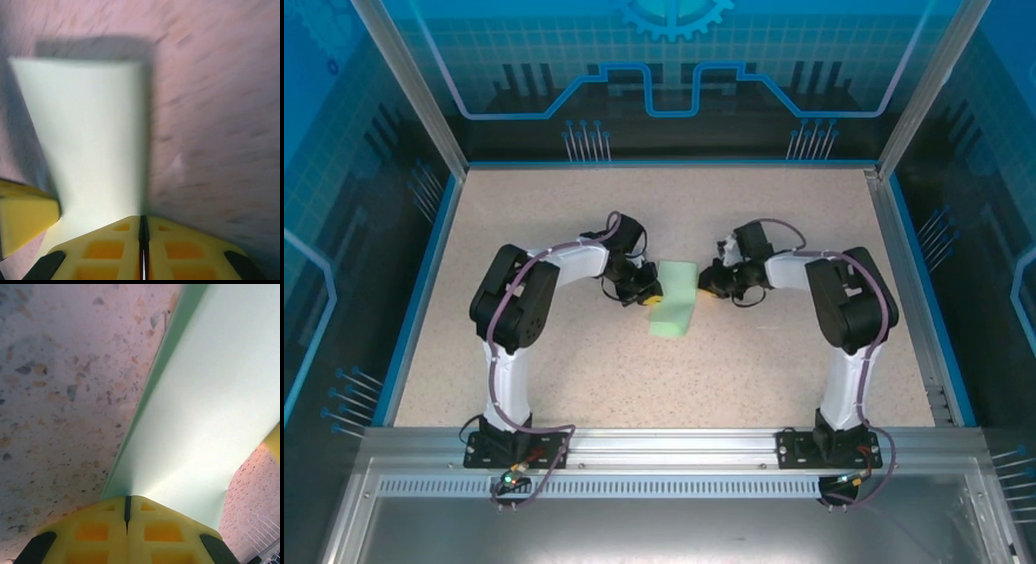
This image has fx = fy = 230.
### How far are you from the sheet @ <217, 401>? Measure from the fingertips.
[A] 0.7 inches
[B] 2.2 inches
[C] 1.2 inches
[B] 2.2 inches

